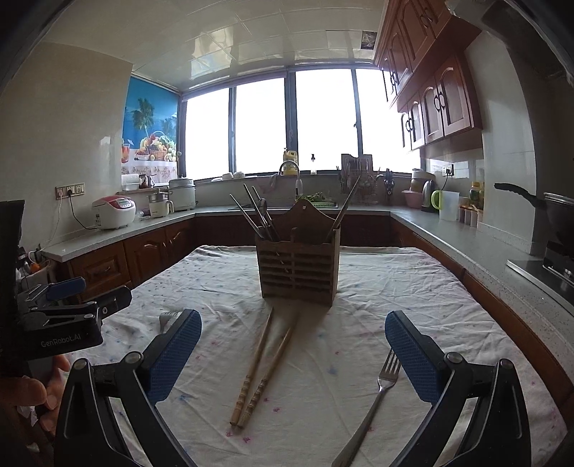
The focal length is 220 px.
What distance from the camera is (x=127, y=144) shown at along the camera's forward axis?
143.9 centimetres

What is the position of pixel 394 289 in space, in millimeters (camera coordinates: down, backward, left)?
(91, -429, -219)

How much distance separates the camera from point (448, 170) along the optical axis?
1329mm

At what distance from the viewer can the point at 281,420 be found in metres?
0.171

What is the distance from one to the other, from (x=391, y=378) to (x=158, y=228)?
4.732 ft

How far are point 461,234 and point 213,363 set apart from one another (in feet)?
2.978

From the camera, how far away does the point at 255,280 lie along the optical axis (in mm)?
514

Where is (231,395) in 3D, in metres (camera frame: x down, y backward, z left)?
(0.167, -0.202, 0.068)

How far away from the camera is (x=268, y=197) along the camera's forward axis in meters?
2.001

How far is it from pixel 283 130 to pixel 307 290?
206.4cm

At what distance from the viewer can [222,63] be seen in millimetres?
1573

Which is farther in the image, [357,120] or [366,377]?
[357,120]

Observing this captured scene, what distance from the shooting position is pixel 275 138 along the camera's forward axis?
2.074 meters

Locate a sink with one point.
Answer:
(276, 208)

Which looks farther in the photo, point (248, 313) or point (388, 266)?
point (388, 266)

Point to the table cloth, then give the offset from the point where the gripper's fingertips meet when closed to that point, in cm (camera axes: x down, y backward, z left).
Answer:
[394,287], offset (5.3, -31.0, -22.3)

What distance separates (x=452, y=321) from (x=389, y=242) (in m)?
1.123

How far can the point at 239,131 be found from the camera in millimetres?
2126

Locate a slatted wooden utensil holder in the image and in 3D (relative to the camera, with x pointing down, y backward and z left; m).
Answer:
(298,269), at (0.042, -0.396, -0.012)

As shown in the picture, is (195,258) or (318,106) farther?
(318,106)
